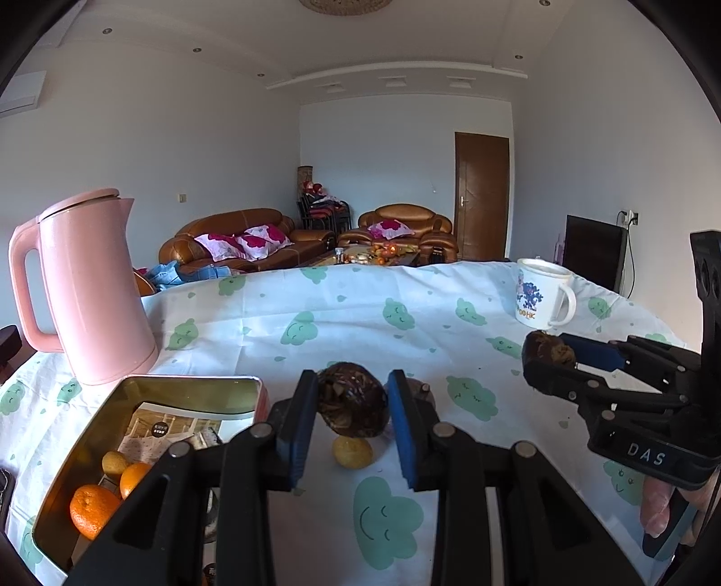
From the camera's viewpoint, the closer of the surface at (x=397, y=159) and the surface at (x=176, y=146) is the surface at (x=176, y=146).
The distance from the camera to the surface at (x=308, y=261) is 9 feet.
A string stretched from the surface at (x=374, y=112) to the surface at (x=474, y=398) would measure 15 feet.
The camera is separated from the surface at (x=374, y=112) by 12 feet.
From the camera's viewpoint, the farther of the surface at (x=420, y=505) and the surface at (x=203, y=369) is the surface at (x=203, y=369).
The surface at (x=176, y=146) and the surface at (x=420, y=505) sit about 10 feet from each other.
